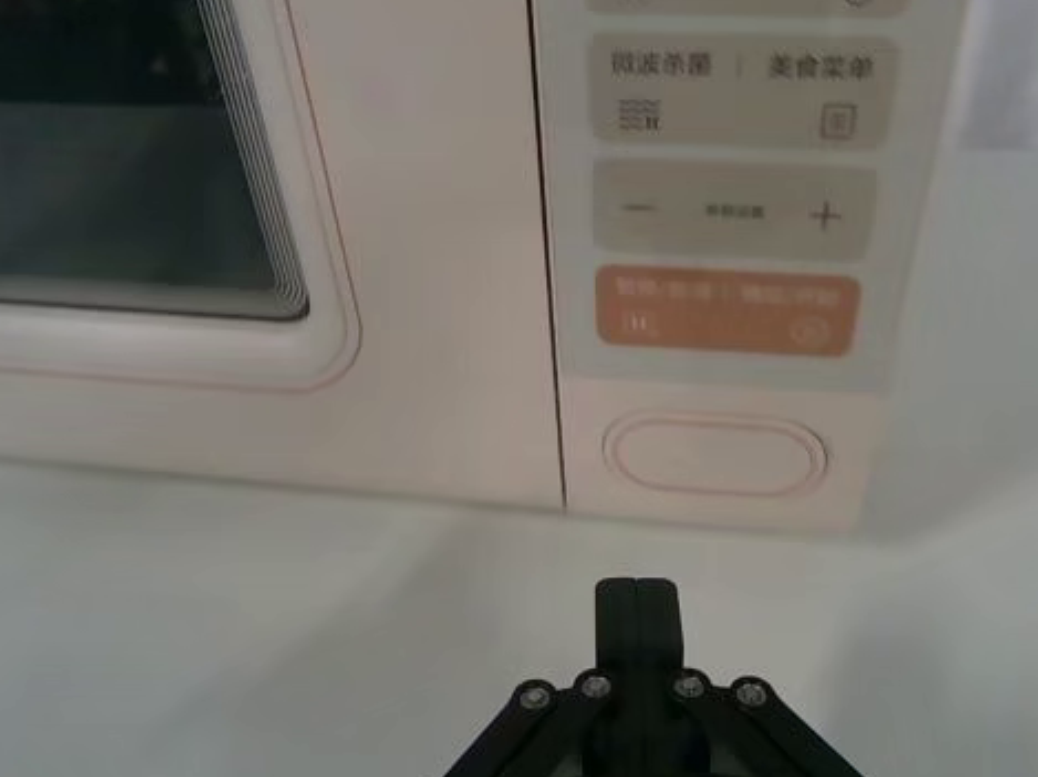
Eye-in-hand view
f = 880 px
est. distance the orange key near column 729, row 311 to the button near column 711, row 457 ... 4.7 cm
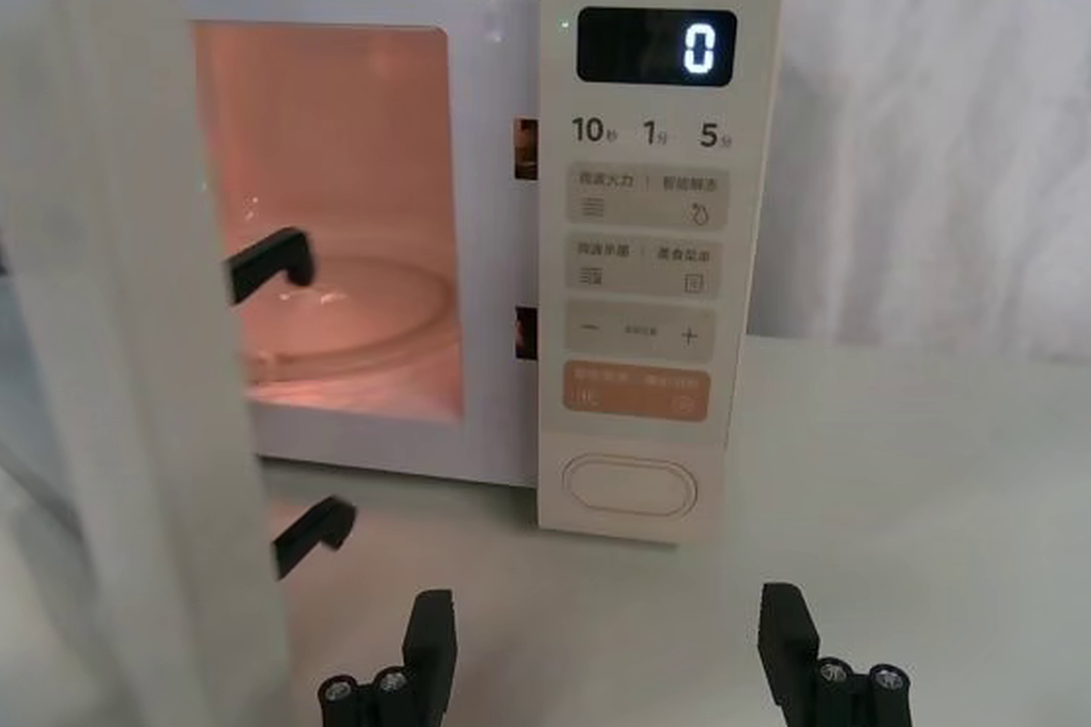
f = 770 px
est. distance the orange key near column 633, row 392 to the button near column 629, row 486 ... 4.5 cm
